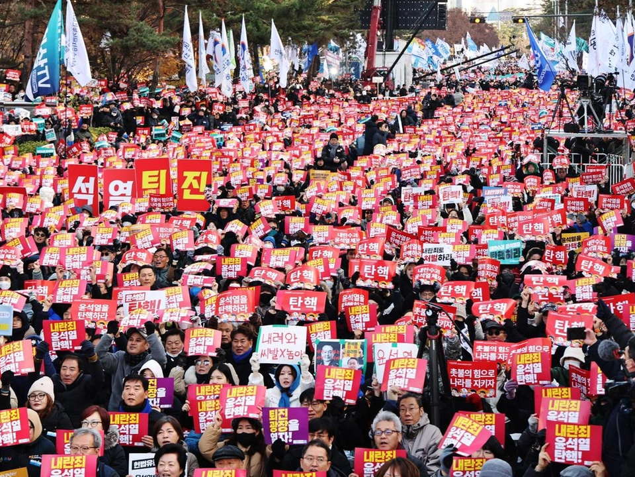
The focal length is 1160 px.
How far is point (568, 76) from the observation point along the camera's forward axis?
55.3 metres

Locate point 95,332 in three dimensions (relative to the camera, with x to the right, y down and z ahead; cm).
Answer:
(-188, 80, 979)

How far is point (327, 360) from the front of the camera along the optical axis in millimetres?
8375

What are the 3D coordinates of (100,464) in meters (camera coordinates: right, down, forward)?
(-1.24, 1.29, 6.63)

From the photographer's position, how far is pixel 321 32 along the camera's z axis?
169ft

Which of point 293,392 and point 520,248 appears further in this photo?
point 520,248

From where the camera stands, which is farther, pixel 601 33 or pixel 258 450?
pixel 601 33

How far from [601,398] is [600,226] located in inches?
308

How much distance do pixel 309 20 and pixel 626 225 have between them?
3506 cm

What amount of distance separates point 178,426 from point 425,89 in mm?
47525

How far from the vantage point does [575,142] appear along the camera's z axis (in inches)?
881

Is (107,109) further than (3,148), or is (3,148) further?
(107,109)

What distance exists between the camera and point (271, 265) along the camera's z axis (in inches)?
480

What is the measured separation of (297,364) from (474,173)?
11.4 m

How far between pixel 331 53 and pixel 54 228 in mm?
39688

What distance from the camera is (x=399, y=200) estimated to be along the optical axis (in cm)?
1750

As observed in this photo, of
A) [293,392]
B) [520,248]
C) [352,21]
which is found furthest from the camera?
[352,21]

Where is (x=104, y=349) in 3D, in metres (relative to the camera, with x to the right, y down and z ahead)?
(-1.64, 0.85, 8.90)

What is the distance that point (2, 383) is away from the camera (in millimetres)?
7996

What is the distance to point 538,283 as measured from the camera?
34.4ft

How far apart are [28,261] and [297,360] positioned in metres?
5.56

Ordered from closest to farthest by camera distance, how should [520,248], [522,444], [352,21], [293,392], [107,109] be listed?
[522,444], [293,392], [520,248], [107,109], [352,21]

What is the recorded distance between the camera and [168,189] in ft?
51.4
